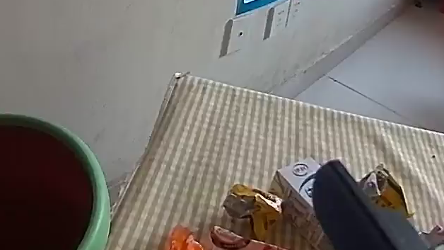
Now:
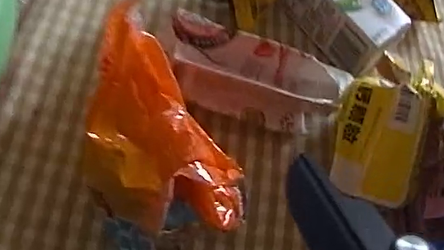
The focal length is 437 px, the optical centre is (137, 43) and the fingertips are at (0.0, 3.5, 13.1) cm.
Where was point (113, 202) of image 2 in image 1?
out of view
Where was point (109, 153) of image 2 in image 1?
out of view
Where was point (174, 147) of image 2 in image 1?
out of view
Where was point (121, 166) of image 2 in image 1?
out of view
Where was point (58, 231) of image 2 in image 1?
out of view
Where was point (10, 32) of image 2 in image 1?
[107, 236]
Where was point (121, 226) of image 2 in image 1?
out of view
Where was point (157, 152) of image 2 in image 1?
out of view
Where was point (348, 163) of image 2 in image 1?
out of view
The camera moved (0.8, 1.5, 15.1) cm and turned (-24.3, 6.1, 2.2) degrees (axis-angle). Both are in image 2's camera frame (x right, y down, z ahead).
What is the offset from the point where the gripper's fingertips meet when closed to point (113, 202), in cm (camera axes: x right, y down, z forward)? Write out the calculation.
Match in image 1: out of view, so can't triangulate
Depth ≈ 16.6 cm
Right of the camera ≈ -1.0 cm
Down from the camera ≈ 6.4 cm
Offset = (right, down, depth) − fingertips = (-1.0, 6.4, 16.6) − (0.0, 3.5, 13.1) = (-1.0, 2.9, 3.5) cm
Between the fingers? no
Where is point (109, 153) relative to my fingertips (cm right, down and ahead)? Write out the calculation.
Match in image 1: out of view, so can't triangulate
Depth ≈ 15.9 cm
Right of the camera = (x − centre x) × depth / focal length = (109 − 137) × 15.9 / 437 = -1.0 cm
Down from the camera = (y − centre y) × depth / focal length = (153 − 43) × 15.9 / 437 = 4.0 cm
Offset = (right, down, depth) − fingertips = (-1.0, 4.0, 15.9) − (0.0, 3.5, 13.1) = (-1.0, 0.5, 2.8) cm
Between the fingers? no
